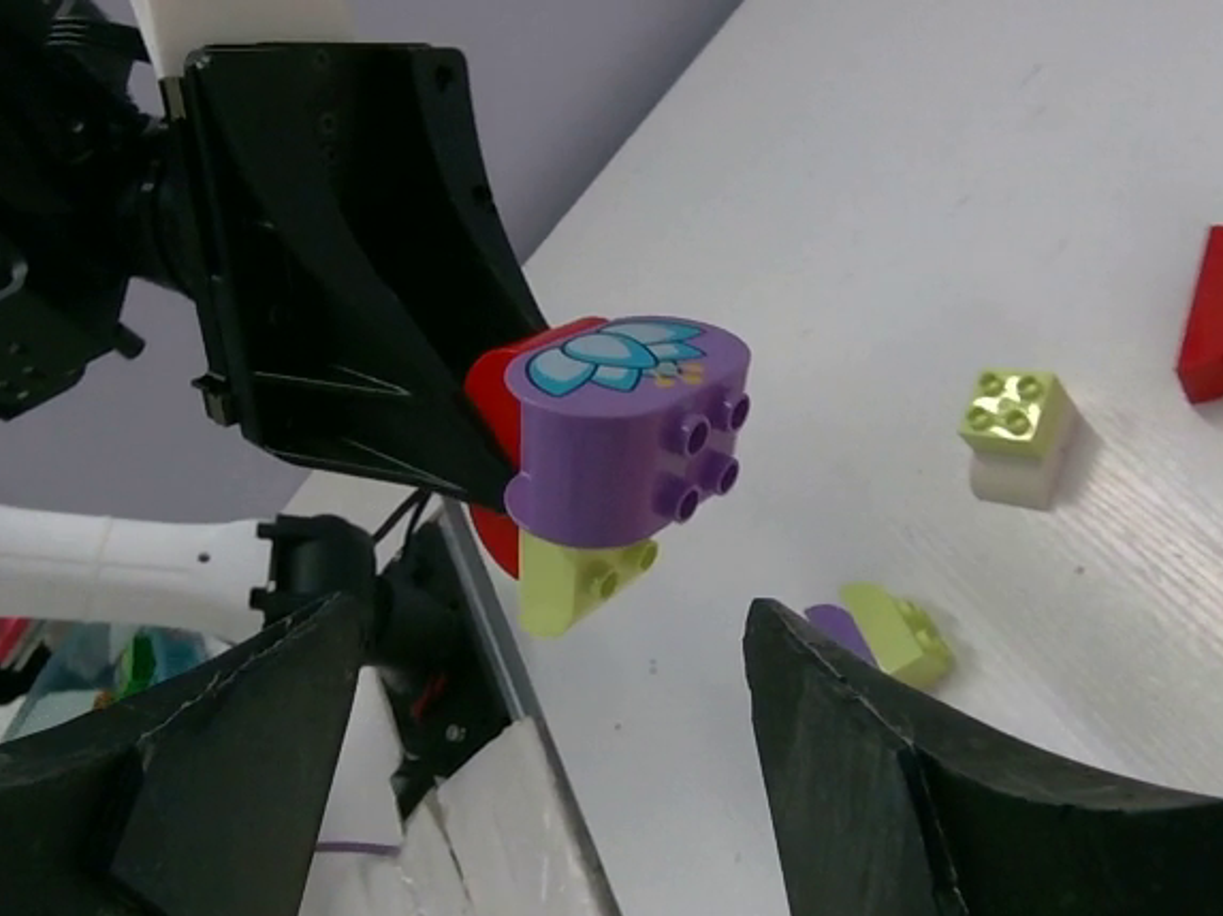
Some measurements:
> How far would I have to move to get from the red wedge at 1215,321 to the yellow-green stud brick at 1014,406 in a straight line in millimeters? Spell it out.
Seventy-four millimetres
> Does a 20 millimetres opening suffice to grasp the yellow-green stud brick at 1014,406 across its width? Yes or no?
No
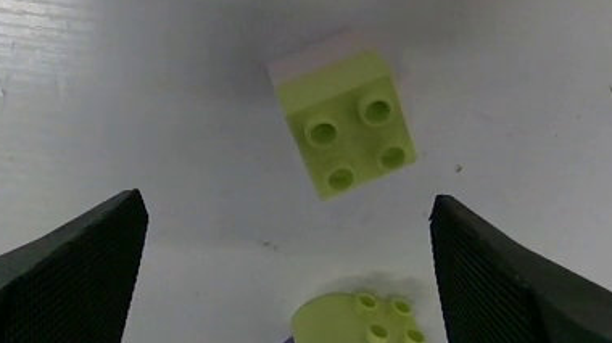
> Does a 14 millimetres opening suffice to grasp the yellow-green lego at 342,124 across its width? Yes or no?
No
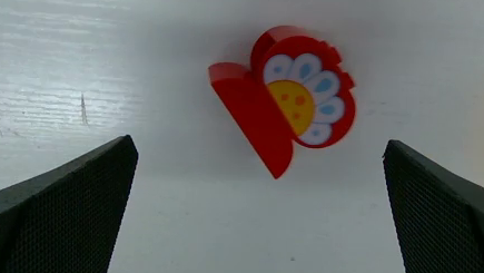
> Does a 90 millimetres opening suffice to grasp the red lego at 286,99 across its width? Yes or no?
Yes
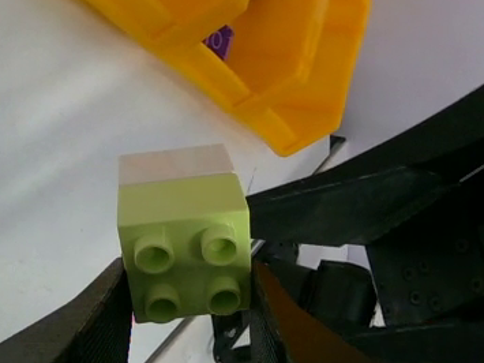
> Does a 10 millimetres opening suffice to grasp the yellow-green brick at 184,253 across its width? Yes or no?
No
